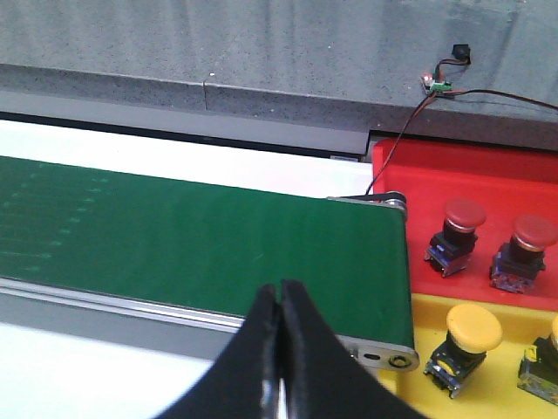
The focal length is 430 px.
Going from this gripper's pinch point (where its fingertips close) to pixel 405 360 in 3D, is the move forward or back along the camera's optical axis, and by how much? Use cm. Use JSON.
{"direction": "forward", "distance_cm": 19.5}

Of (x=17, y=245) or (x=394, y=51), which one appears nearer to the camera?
(x=17, y=245)

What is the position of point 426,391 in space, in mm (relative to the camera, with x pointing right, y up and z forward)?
(124, -158, 357)

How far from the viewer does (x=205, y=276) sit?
351mm

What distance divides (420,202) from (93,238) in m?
0.38

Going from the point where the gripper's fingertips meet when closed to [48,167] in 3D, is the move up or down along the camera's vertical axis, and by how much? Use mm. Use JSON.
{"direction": "up", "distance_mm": 66}

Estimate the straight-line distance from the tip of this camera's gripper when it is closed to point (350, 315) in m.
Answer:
0.23

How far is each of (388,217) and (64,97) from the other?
48.0 centimetres

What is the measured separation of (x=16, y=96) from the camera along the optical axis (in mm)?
630

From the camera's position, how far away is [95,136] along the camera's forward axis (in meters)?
0.64

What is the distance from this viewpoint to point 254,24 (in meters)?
0.72

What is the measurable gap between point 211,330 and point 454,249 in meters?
0.25

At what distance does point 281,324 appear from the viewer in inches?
3.57

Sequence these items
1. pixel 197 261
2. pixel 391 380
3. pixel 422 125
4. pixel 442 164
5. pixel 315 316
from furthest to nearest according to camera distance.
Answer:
pixel 442 164 > pixel 422 125 > pixel 197 261 > pixel 391 380 > pixel 315 316

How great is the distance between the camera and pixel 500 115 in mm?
519

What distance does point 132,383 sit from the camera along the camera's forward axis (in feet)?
1.17

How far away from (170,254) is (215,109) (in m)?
0.27

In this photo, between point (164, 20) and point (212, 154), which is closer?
point (212, 154)

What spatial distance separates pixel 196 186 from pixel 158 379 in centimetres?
18.1

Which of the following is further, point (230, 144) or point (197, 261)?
point (230, 144)

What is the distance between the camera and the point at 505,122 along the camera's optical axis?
1.710ft

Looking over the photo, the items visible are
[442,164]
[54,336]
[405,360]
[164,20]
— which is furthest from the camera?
[164,20]

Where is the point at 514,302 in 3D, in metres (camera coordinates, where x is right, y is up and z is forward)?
(0.218, -0.094, 0.396)

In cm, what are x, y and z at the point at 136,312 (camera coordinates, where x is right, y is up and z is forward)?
(-10.9, -8.8, 33.8)

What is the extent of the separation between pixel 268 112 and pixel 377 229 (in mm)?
242

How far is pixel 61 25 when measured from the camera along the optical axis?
69.1cm

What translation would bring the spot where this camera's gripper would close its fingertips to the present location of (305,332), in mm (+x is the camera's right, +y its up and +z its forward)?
(3, 5, -31)
